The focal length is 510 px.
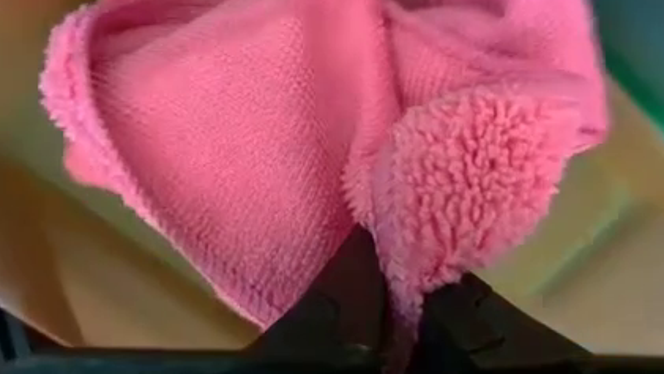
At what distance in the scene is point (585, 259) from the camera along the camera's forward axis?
0.254 m

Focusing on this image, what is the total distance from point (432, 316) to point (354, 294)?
11 millimetres

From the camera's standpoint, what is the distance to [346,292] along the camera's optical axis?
0.237ft

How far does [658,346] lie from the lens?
0.226 m

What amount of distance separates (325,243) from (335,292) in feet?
0.097

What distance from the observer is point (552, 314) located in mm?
257

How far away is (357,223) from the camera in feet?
0.329

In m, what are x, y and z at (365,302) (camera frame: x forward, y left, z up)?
(0.070, -0.004, -0.015)

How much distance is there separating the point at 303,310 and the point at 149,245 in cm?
18.2

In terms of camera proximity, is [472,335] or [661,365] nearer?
[661,365]

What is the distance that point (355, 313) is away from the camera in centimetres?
6.7

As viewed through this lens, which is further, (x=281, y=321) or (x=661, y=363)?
(x=281, y=321)

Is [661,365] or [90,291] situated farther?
[90,291]

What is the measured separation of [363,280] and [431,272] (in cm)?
1.0

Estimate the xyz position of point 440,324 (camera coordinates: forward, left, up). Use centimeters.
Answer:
(6.5, -1.3, -1.7)

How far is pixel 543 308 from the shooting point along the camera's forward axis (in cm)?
26.0

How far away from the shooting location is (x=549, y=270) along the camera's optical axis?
260 millimetres

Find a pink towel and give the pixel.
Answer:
[253,136]
